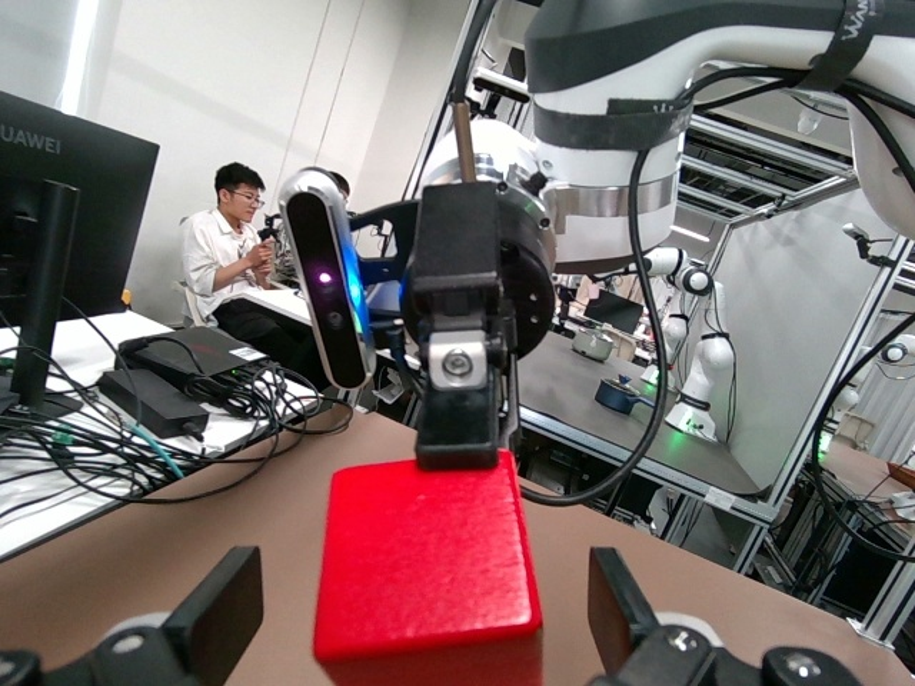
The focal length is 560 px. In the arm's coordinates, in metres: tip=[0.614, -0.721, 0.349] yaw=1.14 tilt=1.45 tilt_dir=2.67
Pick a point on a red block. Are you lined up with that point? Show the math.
Red block: pixel (426, 596)
Spot straight below the gripper: (427, 558)
Offset right in the image ≈ -0.001 m
Offset up in the image ≈ -0.029 m
Image right, in the arm's axes = (cos(yaw), sin(yaw)) = (cos(1.14), sin(1.14)) = (0.418, 0.909)
Image up, in the arm's axes = (-sin(yaw), cos(yaw)) = (-0.909, 0.418)
Move = offset right * image right + offset up * image up = -0.001 * (0.418, 0.909) + (-0.029) * (-0.909, 0.418) = (0.026, -0.013) m
New position = tip + move = (0.614, -0.721) + (0.026, -0.013) = (0.640, -0.734) m
Length of the move = sqrt(0.026^2 + (-0.013)^2) = 0.029 m
Lined up (within 0.02 m)? 0.029 >= 0.02, so no
